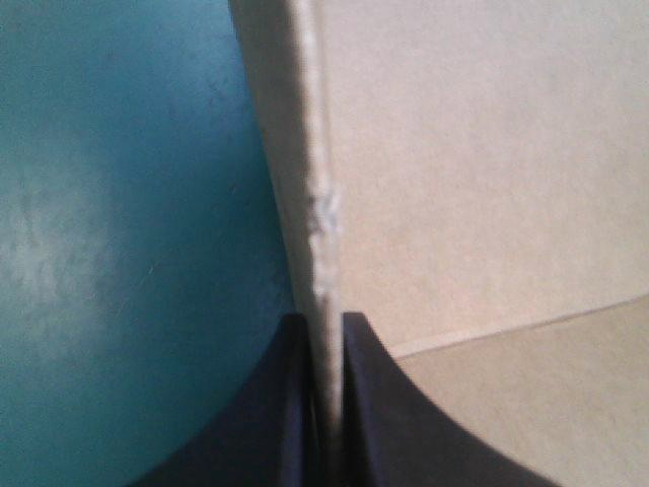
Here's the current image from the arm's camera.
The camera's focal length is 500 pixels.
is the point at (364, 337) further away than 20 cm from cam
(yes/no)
No.
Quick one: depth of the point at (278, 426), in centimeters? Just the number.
7.2
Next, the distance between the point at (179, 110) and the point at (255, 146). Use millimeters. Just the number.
37
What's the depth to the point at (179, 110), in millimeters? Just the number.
230
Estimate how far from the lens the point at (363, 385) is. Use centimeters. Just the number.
8.4
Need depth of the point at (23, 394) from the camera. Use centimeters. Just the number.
24.4
